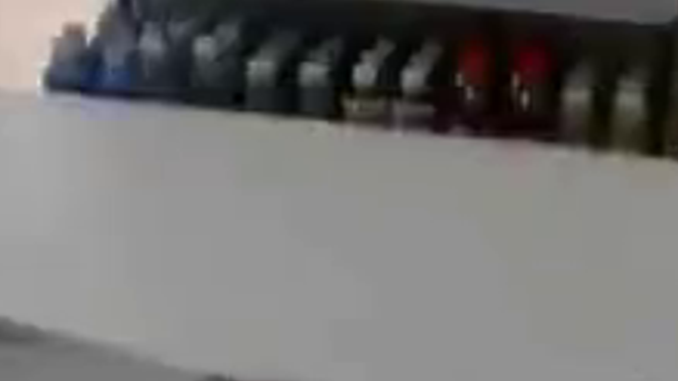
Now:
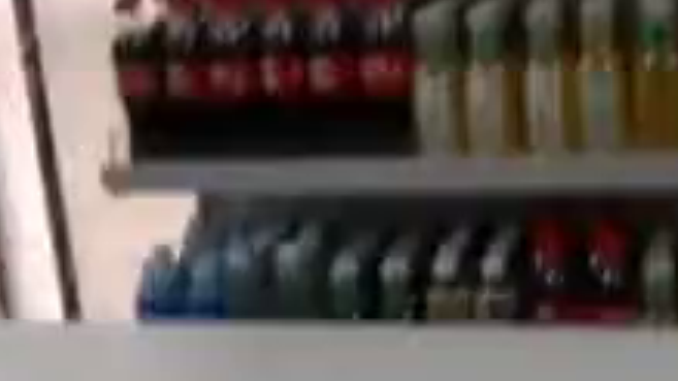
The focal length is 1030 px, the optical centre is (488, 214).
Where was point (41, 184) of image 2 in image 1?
out of view
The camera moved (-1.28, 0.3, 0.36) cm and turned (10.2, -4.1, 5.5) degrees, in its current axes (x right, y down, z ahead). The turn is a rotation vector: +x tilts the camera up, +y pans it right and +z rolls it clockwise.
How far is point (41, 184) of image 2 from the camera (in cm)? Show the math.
Match in image 1: out of view, so can't triangulate
Depth ≈ 221.3 cm
